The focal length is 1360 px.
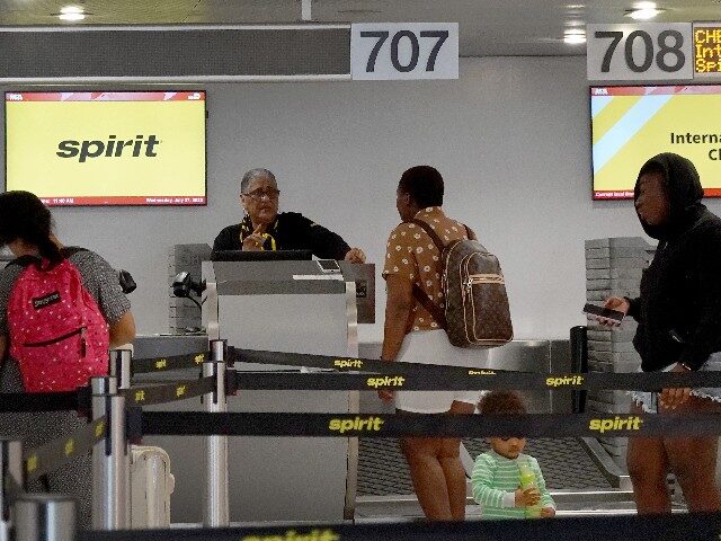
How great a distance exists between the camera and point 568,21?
10.0m

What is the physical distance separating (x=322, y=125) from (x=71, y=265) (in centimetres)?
714

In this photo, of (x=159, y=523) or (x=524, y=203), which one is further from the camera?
(x=524, y=203)

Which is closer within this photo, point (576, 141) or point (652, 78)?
point (652, 78)

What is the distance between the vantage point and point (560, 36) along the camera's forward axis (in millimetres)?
10664

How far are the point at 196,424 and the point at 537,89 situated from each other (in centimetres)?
896

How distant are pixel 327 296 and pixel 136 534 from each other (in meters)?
4.01

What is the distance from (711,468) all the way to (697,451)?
8 centimetres

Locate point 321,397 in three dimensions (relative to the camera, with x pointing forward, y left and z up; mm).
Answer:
(5984, 171, -558)

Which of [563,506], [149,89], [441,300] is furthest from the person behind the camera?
[149,89]

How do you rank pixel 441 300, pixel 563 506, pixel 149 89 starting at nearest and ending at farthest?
1. pixel 441 300
2. pixel 563 506
3. pixel 149 89

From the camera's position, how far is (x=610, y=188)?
11.4 metres

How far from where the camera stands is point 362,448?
8.57m

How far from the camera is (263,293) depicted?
582 cm

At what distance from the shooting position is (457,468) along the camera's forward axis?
5.62 m

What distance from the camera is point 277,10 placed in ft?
31.1

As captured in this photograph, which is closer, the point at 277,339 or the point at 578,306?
the point at 277,339

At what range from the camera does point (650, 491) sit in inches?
179

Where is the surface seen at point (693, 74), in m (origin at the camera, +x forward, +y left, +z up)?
(7.91, -1.94, 1.14)

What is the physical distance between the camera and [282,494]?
596cm

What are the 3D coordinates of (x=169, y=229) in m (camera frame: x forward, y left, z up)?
(11.31, 1.59, 0.34)

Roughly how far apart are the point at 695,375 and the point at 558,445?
4.42 m

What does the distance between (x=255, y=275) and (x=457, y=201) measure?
5.80 metres
